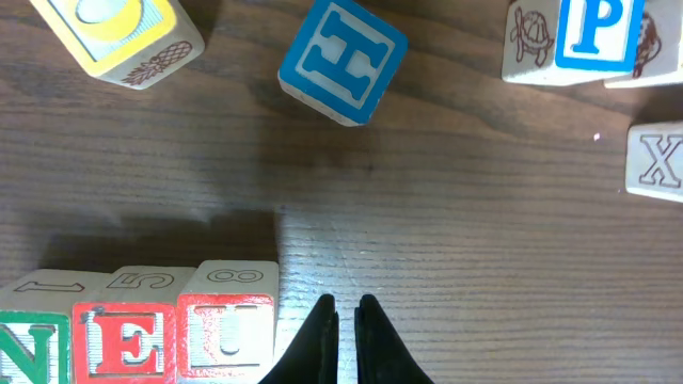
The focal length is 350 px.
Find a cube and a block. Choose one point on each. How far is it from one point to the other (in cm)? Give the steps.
Cube: pixel (570, 36), depth ≈ 11.0 cm
Block: pixel (347, 51), depth ≈ 10.2 cm
Gap in the image plane ≈ 7.2 cm
Depth gap = 11.0 − 10.2 = 0.8 cm
Distance = √(gap in the image plane² + depth gap²) = √(7.2² + 0.8²) = 7.2 cm
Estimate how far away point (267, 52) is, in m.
0.13
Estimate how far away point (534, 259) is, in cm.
15.6
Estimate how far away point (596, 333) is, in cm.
16.8
